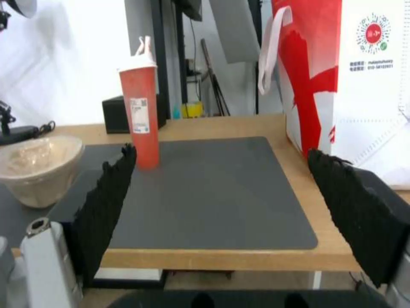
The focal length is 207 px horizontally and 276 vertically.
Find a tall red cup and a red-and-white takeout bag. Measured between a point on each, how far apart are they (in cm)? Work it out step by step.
Tall red cup: at (140, 113), depth ≈ 45.7 cm
Red-and-white takeout bag: at (341, 72), depth ≈ 33.3 cm
Difference across the image ≈ 36.8 cm
Depth difference = 45.7 - 33.3 = 12.4 cm
Total distance = √(difference across the image² + depth difference²) = √(36.8² + 12.4²) = 38.8 cm
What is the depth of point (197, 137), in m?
0.681
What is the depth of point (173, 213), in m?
0.350
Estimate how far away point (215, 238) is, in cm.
29.7
